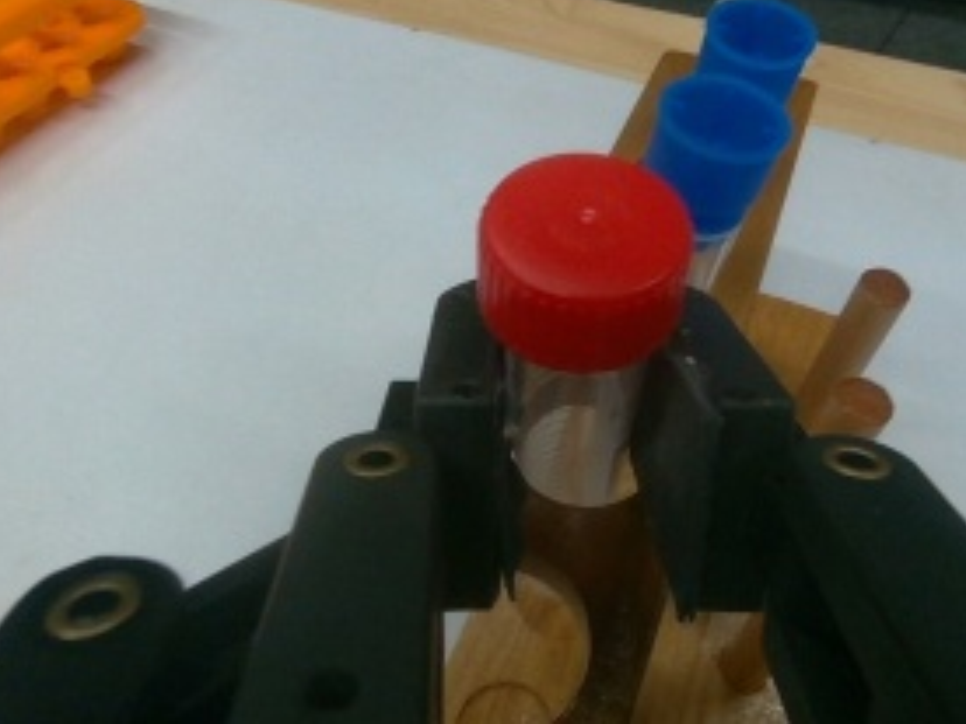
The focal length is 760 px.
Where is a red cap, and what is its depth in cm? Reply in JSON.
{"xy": [586, 229], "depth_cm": 7.8}
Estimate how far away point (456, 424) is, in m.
0.076
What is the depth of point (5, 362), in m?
0.228
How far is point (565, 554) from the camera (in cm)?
10.8
